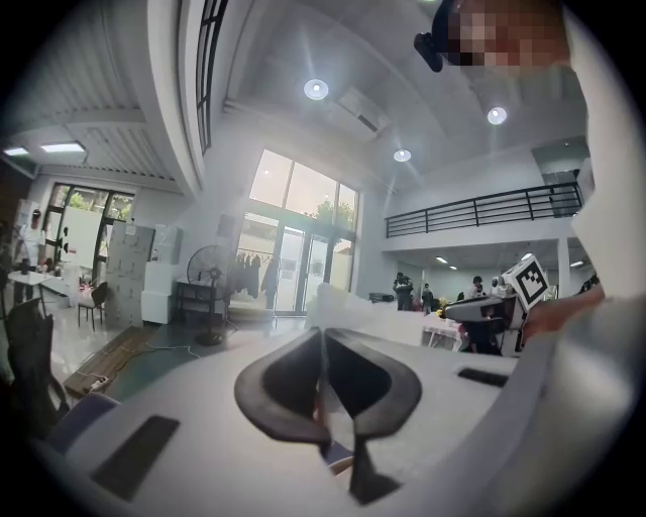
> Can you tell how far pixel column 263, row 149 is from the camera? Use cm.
324.8 cm.
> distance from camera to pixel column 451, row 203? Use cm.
364.2 cm.
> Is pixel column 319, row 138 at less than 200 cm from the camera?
No.
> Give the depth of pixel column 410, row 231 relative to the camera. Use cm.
476.7 cm.
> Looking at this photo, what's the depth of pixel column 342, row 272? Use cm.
481.1 cm.
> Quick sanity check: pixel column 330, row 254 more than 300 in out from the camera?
No.
